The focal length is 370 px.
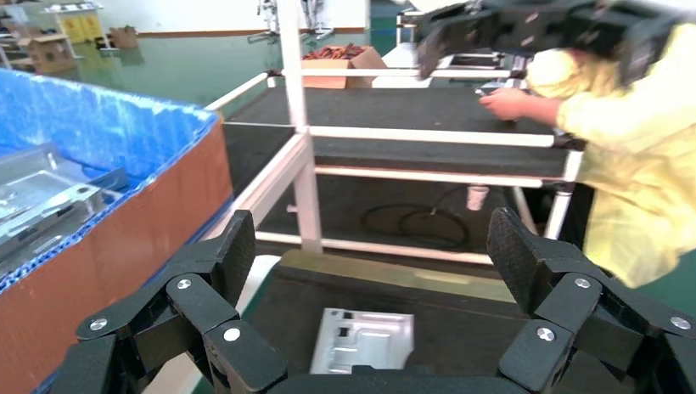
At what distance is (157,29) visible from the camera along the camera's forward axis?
616.2 cm

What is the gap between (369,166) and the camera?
0.991 meters

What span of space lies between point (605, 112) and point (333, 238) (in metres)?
0.841

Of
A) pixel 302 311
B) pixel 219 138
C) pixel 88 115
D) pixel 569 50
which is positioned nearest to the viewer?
pixel 569 50

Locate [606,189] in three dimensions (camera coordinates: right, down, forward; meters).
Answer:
(0.765, -0.021, 1.080)

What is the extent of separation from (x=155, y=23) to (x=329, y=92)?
611.9 centimetres

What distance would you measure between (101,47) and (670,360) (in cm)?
736.3

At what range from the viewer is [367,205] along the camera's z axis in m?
1.435

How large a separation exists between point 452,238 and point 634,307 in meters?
1.206

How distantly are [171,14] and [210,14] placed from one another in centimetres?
63.2

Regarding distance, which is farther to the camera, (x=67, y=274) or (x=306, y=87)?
(x=306, y=87)

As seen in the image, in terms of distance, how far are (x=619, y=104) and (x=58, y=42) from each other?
6.673 meters

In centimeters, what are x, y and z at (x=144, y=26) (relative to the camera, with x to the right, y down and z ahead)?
(-338.1, -283.1, 613.8)

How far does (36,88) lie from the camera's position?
0.387 metres

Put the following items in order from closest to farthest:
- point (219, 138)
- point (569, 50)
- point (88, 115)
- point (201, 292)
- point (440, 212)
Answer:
1. point (201, 292)
2. point (569, 50)
3. point (219, 138)
4. point (88, 115)
5. point (440, 212)

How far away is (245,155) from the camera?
1.589 feet

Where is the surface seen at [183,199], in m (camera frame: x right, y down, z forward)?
(-0.123, 0.002, 0.276)

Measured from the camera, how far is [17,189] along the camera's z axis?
0.352m

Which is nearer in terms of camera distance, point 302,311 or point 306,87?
point 302,311

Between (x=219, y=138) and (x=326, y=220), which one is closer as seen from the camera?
(x=219, y=138)

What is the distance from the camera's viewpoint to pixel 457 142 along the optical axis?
999 mm

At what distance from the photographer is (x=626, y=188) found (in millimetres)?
1039

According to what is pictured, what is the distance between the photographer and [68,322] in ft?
0.626
